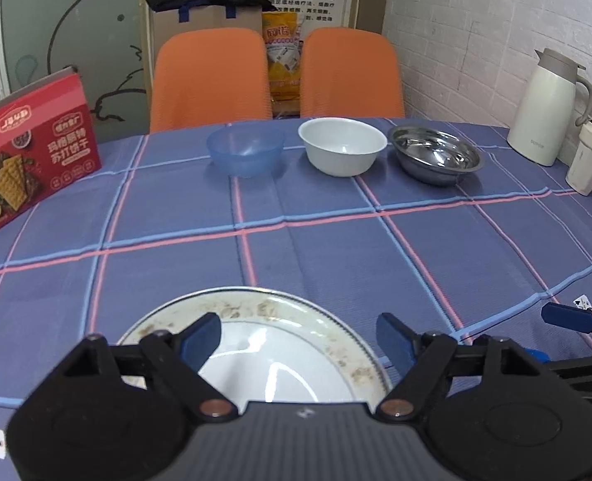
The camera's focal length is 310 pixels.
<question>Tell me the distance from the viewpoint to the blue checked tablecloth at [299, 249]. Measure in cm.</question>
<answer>29.2 centimeters</answer>
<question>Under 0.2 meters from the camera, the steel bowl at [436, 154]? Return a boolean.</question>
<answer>false</answer>
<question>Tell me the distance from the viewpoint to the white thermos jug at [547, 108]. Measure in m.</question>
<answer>0.434 meters</answer>
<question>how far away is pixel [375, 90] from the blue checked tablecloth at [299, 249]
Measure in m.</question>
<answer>0.871 meters</answer>
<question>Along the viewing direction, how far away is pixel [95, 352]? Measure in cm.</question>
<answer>7.9 centimeters</answer>
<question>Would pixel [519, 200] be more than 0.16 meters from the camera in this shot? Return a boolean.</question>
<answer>true</answer>
